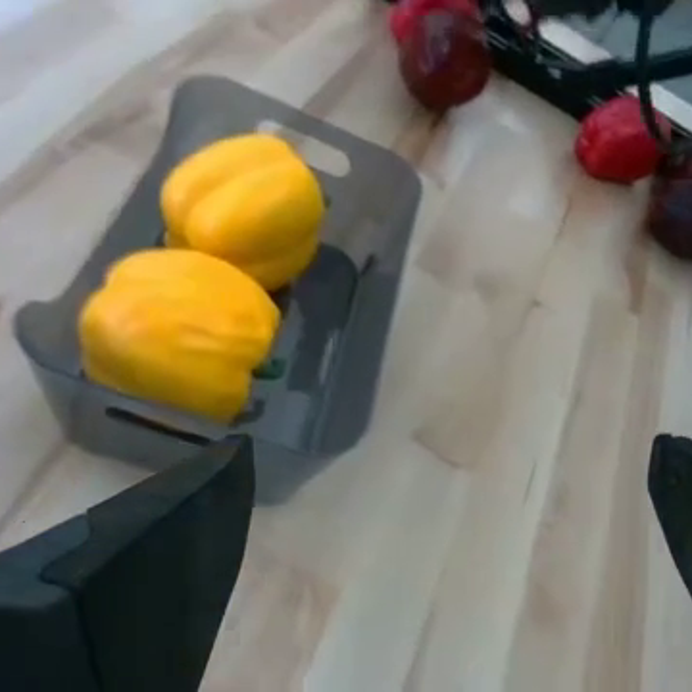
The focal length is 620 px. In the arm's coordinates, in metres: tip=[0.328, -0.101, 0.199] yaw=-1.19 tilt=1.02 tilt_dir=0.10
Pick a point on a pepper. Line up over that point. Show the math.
Pepper: at (177, 318)
Going straight down, the gripper lands at: (225, 650)
Offset right in the picture ≈ -0.051 m
Offset up in the picture ≈ 0.111 m
Picture right, in the arm's axes = (cos(yaw), sin(yaw)) = (cos(-1.19), sin(-1.19)) = (0.372, -0.928)
Picture up, in the arm's axes = (-sin(yaw), cos(yaw)) = (0.928, 0.372)
Move = offset right × picture right + offset up × picture up = -0.051 × (0.372, -0.928) + 0.111 × (0.928, 0.372) = (0.084, 0.089) m
New position = tip + move = (0.328, -0.101) + (0.084, 0.089) = (0.412, -0.012) m
Distance to move = √(0.084² + 0.089²) = 0.122 m
Lined up before moving (within 0.02 m)? 0.122 ≥ 0.02, so no
